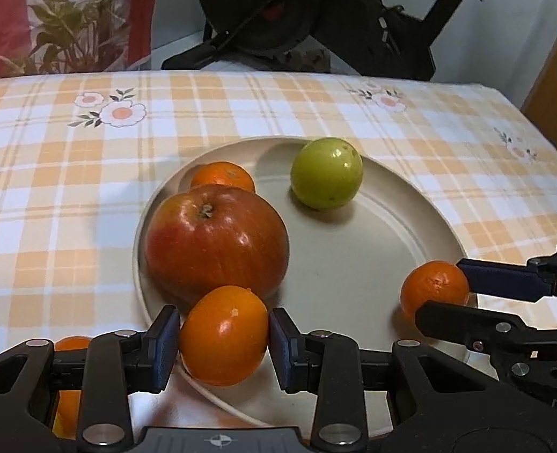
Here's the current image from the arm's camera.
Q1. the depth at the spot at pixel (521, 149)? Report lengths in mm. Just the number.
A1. 416

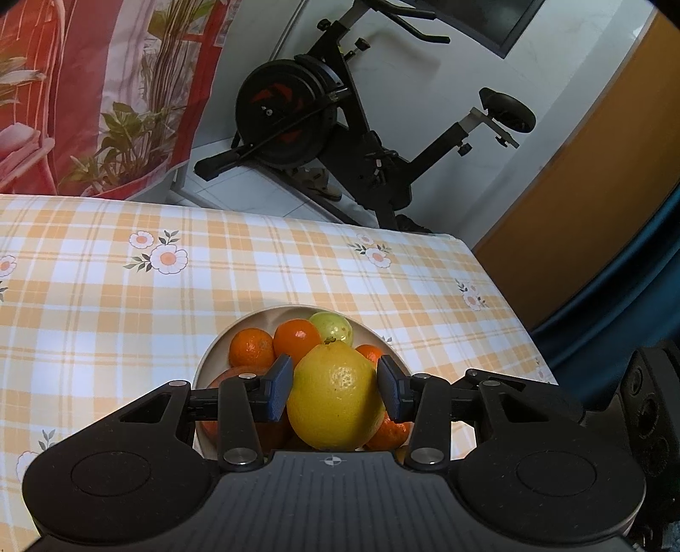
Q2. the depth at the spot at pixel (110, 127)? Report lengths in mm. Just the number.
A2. 466

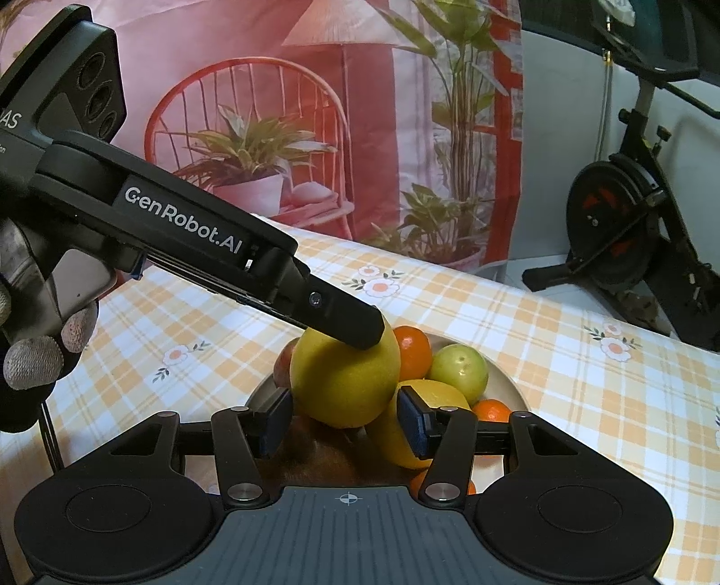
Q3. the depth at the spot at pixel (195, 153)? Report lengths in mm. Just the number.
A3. 533

